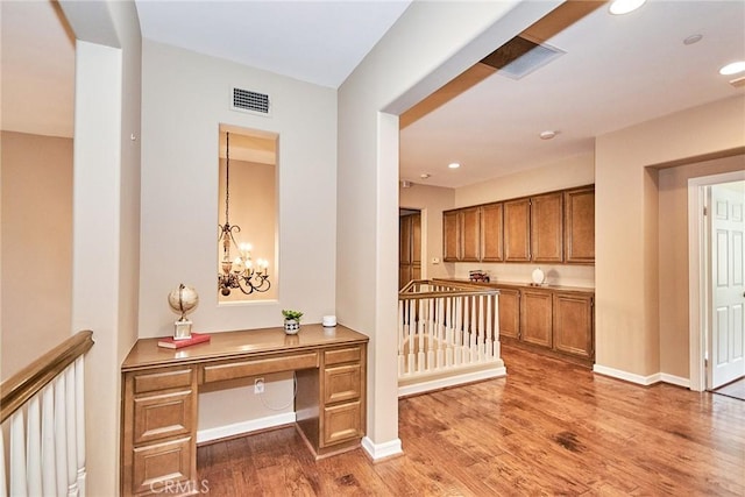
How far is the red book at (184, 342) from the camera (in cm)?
221.7
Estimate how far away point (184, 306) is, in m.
2.26
